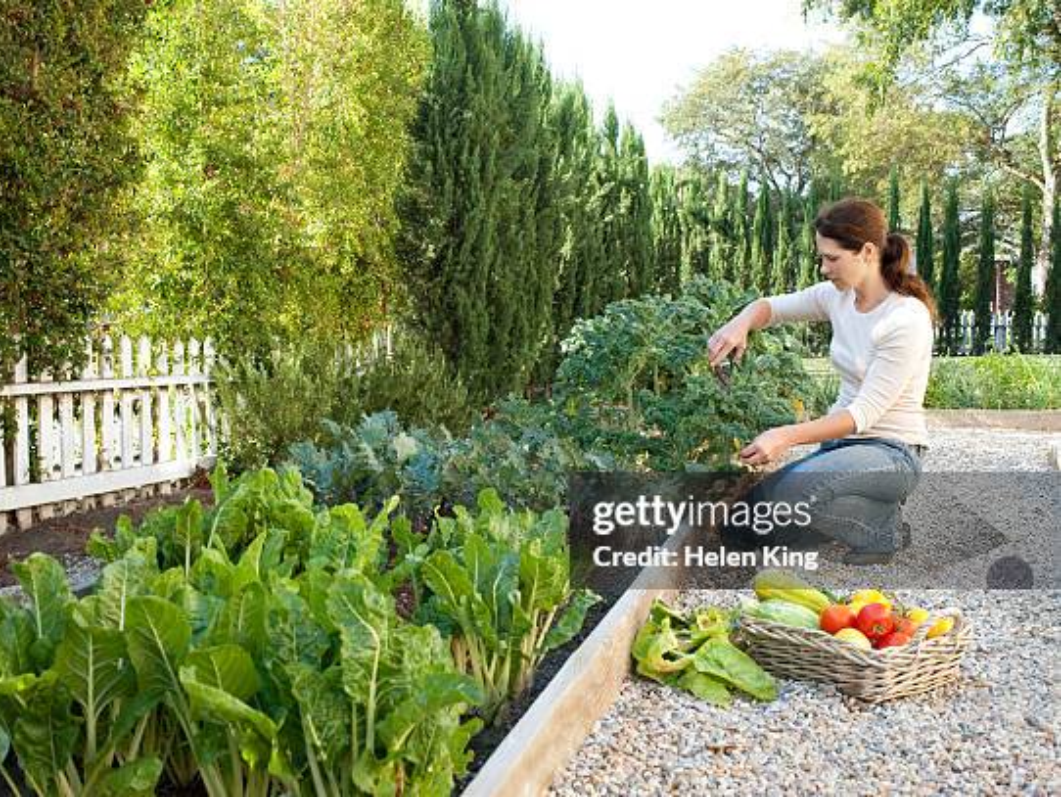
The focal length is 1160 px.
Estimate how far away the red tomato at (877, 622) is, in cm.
364.6
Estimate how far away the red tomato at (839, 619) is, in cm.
372.9
